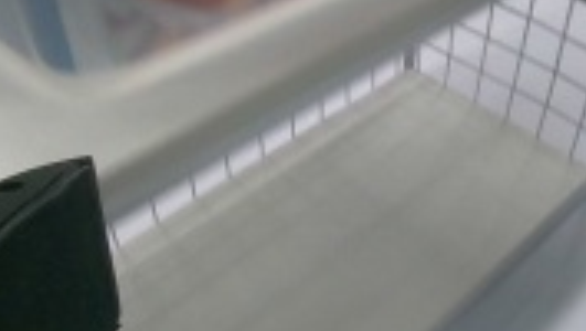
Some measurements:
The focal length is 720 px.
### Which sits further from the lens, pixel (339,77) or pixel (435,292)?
Pixel (435,292) is farther.

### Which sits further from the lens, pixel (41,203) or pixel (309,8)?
Pixel (309,8) is farther.

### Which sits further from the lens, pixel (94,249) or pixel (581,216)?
Pixel (581,216) is farther.

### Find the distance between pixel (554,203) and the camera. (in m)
Close to 0.405 m.

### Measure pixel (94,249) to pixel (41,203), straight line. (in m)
Approximately 0.012 m.

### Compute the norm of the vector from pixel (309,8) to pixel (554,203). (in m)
Estimated: 0.259 m.

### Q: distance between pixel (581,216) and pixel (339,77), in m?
Looks like 0.276 m.

